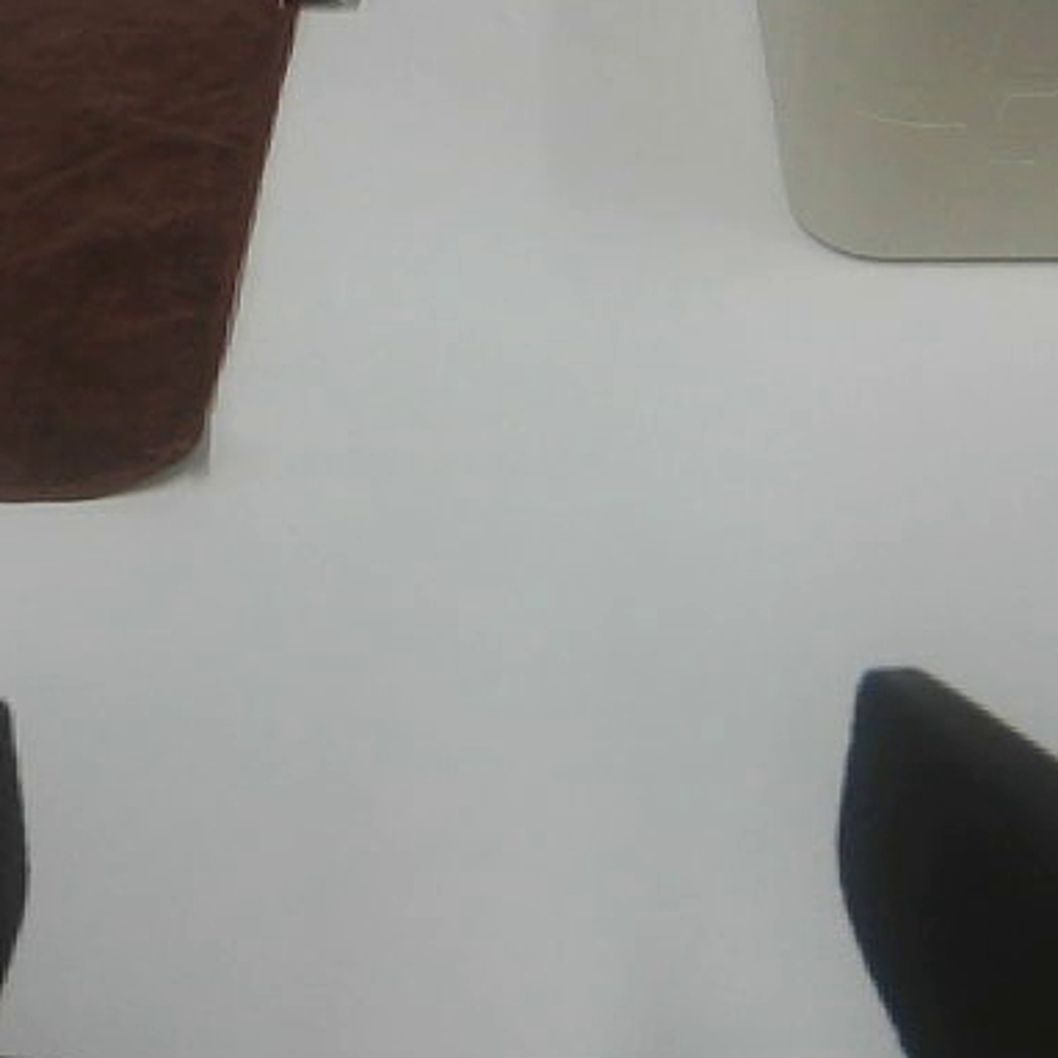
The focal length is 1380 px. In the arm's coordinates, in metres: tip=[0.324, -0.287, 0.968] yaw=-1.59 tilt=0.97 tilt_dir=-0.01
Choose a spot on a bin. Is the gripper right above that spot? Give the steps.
Bin: pixel (1023, 34)
Where the gripper would land: below the picture
Gap right in the picture ~ 0.170 m
Gap up in the picture ~ 0.262 m
Picture right, in the arm's axes = (cos(yaw), sin(yaw)) = (cos(-1.59), sin(-1.59)) = (-0.019, -1.000)
Picture up, in the arm's axes = (-sin(yaw), cos(yaw)) = (1.000, -0.019)
Move = gap right * picture right + gap up * picture up = 0.170 * (-0.019, -1.000) + 0.262 * (1.000, -0.019) = (0.259, -0.175) m
Goal = tip + move = (0.324, -0.287) + (0.259, -0.175) = (0.583, -0.462) m
Distance to move = sqrt(0.259**2 + (-0.175)**2) = 0.313 m
Lined up (within 0.02 m)? 0.313 >= 0.02, so no
